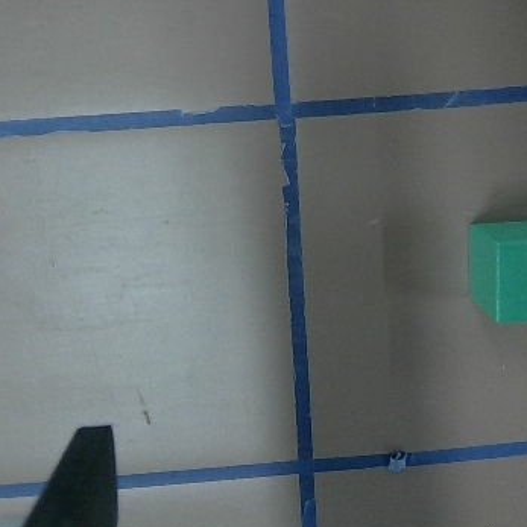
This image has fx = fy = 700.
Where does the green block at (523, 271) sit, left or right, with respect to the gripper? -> Looks like right.
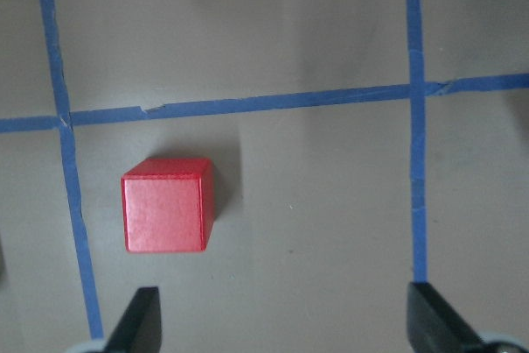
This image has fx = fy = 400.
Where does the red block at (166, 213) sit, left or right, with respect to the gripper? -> Looks like left.
